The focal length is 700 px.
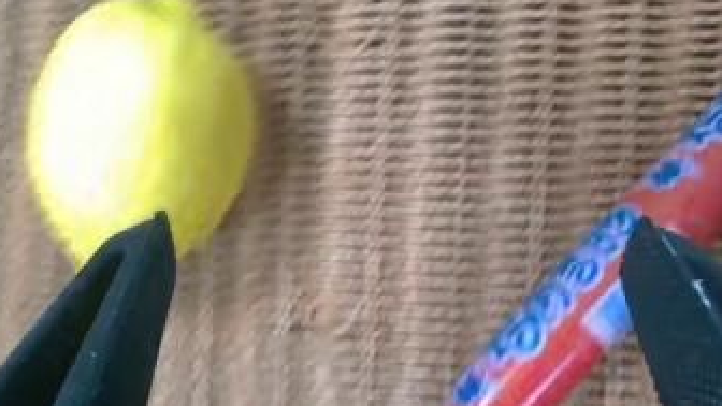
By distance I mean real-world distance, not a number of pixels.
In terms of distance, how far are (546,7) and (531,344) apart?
124mm

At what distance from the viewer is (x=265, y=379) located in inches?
9.38

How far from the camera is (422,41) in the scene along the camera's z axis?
0.854 feet

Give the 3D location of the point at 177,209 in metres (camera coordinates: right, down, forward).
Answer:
(-0.055, 0.002, 0.208)

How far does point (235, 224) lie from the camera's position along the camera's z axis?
0.822 feet

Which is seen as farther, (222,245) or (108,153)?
(222,245)

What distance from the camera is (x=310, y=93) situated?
26.0 centimetres

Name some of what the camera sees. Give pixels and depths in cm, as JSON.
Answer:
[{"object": "sausage", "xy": [568, 316], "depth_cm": 20.5}, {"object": "lemon", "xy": [140, 121], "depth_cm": 19.8}]

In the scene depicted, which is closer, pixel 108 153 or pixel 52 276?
pixel 108 153

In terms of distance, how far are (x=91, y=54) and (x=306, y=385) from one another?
125 mm

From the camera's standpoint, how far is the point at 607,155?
9.77 inches

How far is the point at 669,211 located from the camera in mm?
210

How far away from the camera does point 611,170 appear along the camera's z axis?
247 millimetres

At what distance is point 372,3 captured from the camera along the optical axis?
26.2 cm

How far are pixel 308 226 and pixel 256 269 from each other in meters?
0.024

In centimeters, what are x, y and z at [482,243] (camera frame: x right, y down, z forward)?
(4.2, 1.5, 24.6)

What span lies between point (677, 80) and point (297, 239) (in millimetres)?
144
